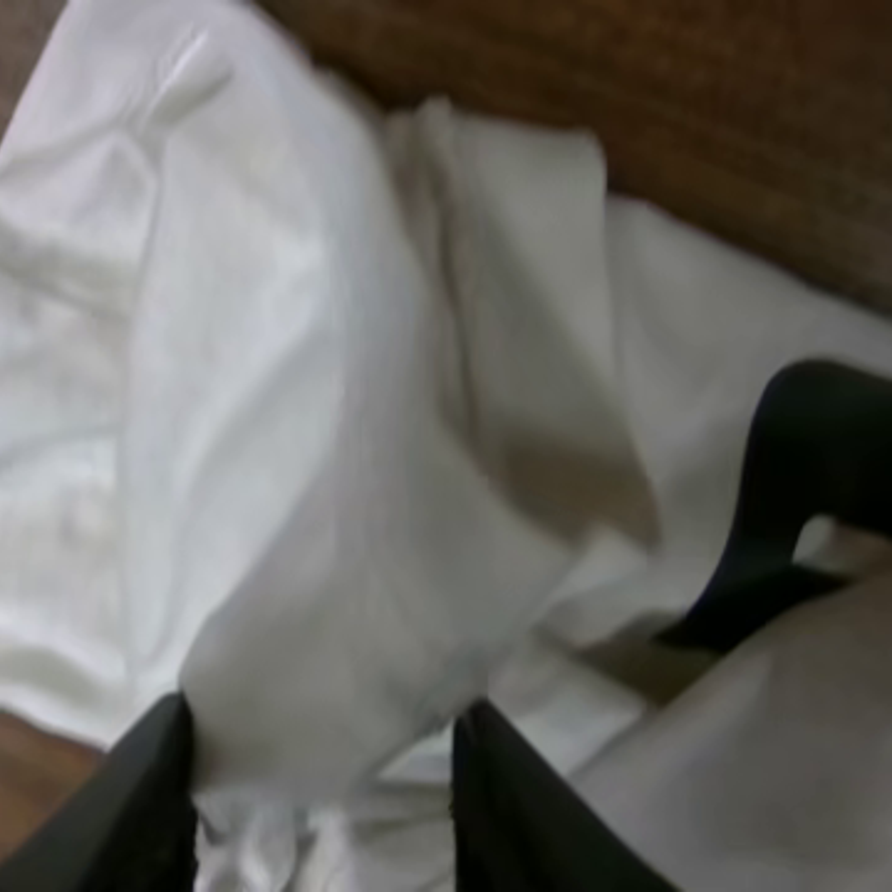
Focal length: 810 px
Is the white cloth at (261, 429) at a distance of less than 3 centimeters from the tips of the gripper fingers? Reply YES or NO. NO
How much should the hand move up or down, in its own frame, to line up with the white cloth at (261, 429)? up: 2.5 centimeters
